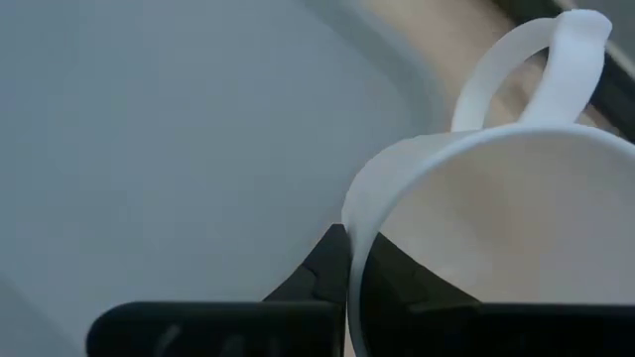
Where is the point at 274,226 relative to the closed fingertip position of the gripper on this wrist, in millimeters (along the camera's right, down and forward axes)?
(-44, 15, 129)

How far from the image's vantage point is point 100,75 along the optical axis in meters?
0.239

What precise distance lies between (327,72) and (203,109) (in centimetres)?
9.7

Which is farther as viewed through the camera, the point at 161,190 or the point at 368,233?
the point at 161,190

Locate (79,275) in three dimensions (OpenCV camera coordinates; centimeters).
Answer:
(-17.8, 7.0, 23.6)

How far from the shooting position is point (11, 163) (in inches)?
9.26

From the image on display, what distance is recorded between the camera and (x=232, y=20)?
0.243 m

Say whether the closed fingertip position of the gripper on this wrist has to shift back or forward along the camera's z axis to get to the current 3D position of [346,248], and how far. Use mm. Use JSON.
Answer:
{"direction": "back", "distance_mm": 24}

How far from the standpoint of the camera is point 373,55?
0.241 m

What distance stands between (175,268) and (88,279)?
65mm

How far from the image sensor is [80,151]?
23.6 cm

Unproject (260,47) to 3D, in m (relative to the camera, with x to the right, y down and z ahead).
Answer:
(-0.045, -0.101, 0.243)

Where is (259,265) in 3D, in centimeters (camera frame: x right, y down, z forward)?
(-4.4, 6.2, 23.6)

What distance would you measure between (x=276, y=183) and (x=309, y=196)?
2.6 centimetres

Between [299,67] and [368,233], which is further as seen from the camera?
[299,67]

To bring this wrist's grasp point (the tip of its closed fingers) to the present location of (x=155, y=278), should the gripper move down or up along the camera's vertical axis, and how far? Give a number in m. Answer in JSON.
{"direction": "down", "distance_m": 0.053}

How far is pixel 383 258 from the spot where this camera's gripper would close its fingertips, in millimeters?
31

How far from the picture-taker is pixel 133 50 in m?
0.242

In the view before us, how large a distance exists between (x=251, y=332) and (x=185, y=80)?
0.245 metres

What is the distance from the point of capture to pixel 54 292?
23.6 cm

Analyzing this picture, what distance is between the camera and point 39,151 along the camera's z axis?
0.235m

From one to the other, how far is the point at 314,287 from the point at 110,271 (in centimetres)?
23.5

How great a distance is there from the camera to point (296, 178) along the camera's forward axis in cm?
23.9
